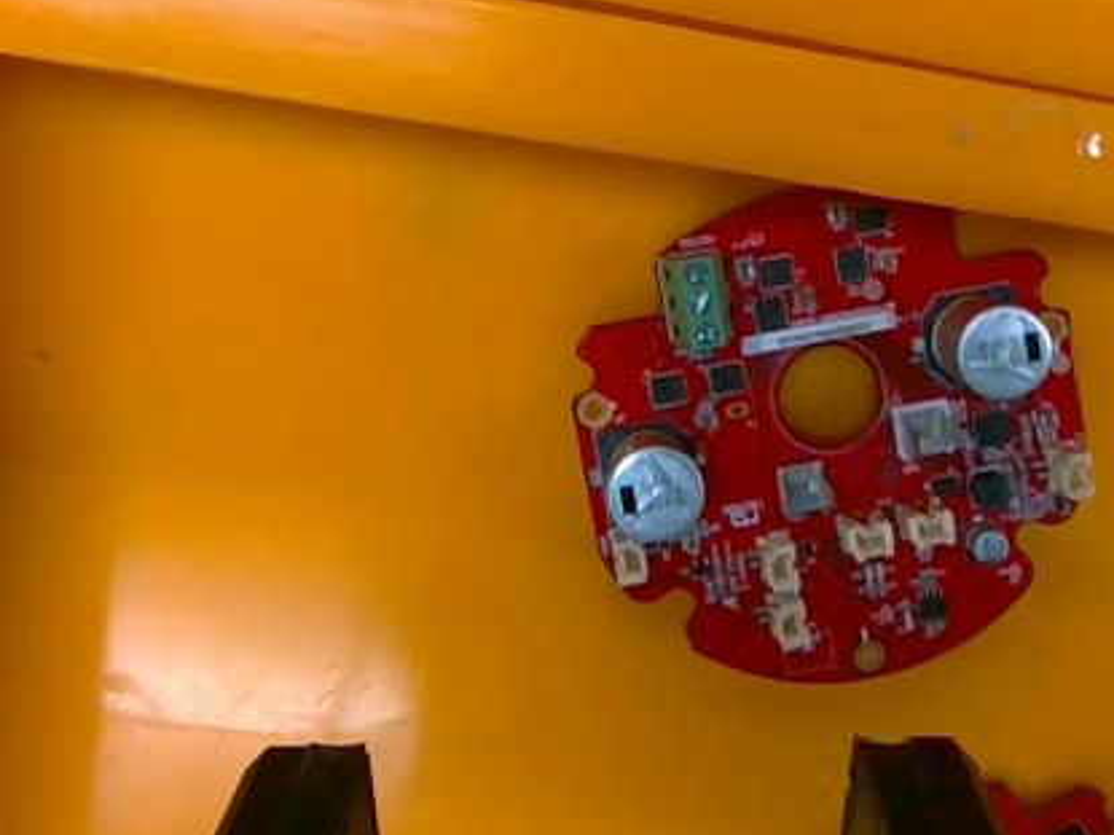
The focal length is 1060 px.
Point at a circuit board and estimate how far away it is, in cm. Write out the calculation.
Location: (836, 436)
Opposite edges: (587, 469), (1079, 398)
Size in pixels = √((1079 − 587)² + (469 − 398)²) = 497 px
Physical size ≈ 9.1 cm
Depth = focal length × physical size / size in pixels = 1060 × 9.1 / 497 = 19.4 cm
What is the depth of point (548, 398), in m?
0.20
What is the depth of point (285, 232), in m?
0.18
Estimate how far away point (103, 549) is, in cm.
20.0
